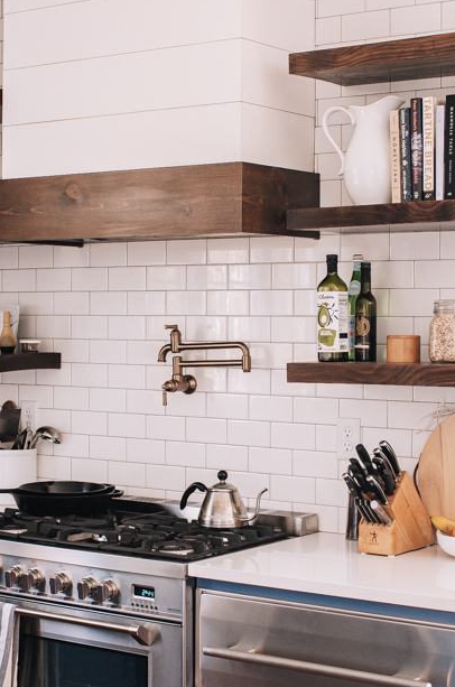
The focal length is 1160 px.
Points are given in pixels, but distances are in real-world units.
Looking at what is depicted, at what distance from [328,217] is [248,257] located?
57cm

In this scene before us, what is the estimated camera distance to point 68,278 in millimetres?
4369

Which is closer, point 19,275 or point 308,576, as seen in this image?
point 308,576

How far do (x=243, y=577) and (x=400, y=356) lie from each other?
806 mm

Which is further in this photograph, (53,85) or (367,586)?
(53,85)

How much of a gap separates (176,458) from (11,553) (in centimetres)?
73

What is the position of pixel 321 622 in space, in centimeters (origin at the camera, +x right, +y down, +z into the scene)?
(24, 73, 303)

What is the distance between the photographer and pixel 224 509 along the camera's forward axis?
12.0 feet

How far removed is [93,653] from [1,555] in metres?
0.45

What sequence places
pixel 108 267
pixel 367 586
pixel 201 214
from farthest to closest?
pixel 108 267 > pixel 201 214 > pixel 367 586

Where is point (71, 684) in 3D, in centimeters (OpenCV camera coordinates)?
(-48, 104, 350)

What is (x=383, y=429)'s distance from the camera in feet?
12.0

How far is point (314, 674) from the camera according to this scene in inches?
119

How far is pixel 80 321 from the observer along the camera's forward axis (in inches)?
171

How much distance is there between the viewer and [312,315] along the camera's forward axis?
379 cm

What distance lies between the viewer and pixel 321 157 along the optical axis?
12.5ft

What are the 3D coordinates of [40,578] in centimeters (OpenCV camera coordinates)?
(-57, 72, 352)

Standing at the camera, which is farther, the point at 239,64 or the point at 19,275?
the point at 19,275

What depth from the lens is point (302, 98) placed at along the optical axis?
3722mm

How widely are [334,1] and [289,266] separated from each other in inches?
33.5

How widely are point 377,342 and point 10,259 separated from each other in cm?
162

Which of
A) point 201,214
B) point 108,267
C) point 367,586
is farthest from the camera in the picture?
point 108,267

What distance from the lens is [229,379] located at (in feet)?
13.0
